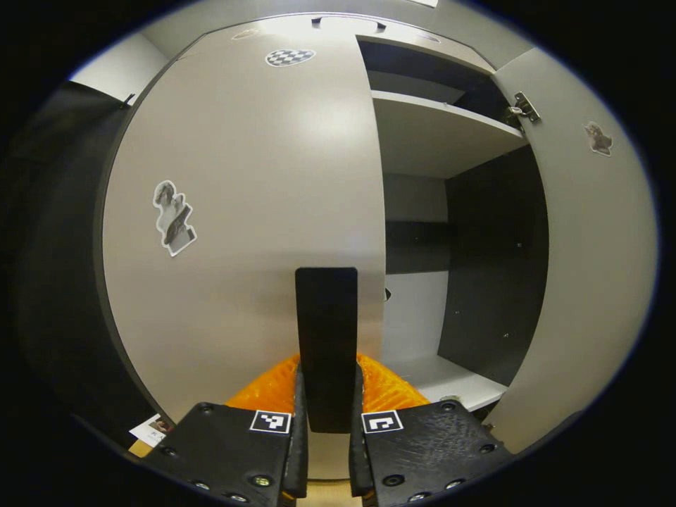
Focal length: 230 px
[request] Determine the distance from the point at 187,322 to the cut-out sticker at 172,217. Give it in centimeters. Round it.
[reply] 9 centimetres.
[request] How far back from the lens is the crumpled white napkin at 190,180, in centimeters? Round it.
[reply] Not in frame.
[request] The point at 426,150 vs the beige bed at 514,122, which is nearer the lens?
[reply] Not in the image.
